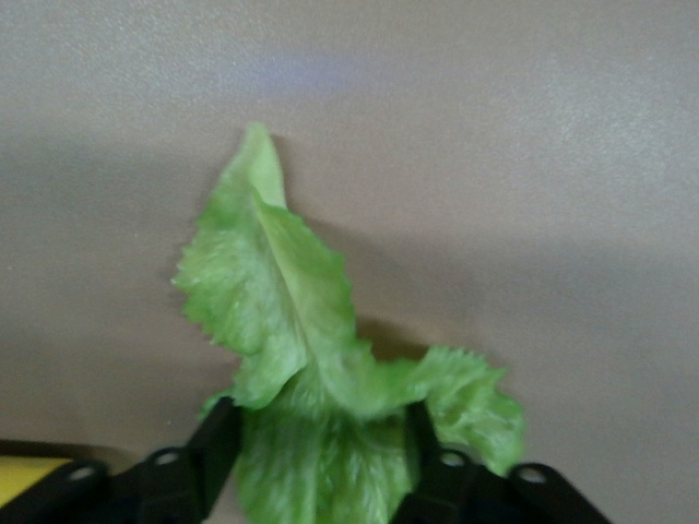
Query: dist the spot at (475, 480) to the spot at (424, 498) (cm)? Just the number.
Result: 2.2
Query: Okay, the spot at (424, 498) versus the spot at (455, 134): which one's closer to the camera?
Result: spot at (424, 498)
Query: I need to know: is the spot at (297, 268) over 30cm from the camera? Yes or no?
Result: no
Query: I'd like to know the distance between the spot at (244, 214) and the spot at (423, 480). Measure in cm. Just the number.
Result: 9.1
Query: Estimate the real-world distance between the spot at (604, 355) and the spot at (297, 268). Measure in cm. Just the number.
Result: 12.2
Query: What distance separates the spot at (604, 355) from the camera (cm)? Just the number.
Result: 16.1
